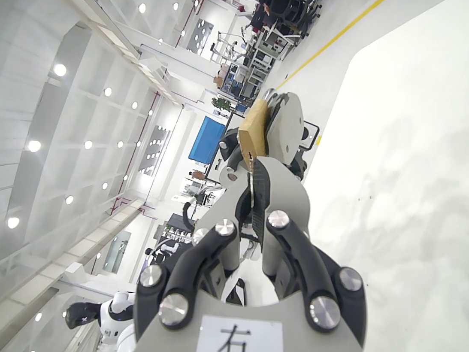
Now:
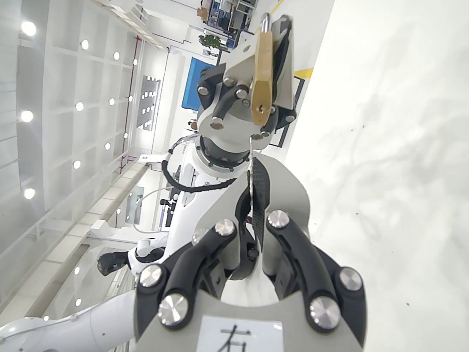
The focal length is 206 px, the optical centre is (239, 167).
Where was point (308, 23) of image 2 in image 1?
[309, 100]
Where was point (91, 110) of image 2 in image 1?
[98, 150]
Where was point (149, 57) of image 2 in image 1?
[164, 110]
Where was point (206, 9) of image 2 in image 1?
[222, 78]
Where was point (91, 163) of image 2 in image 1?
[84, 200]
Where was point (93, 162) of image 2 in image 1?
[86, 199]
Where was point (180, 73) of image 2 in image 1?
[188, 127]
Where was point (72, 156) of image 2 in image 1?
[67, 191]
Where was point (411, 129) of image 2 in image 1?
[413, 203]
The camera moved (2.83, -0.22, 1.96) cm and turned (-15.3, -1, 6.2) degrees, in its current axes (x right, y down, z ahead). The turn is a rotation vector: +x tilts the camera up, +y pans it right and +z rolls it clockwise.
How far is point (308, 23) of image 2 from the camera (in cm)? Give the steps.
In image 1: (309, 100)
Lens distortion: small
Corrected for the turn = (309, 100) rotated by (15.3, 1, -6.2) degrees = (311, 22)
Disparity in x = 311 - 308 = 3 px, too small to triangulate
Estimated depth ≈ 213.5 cm
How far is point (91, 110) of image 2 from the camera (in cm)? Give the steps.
In image 1: (98, 150)
Lens distortion: too large to triangulate
Estimated depth ≈ 446.9 cm
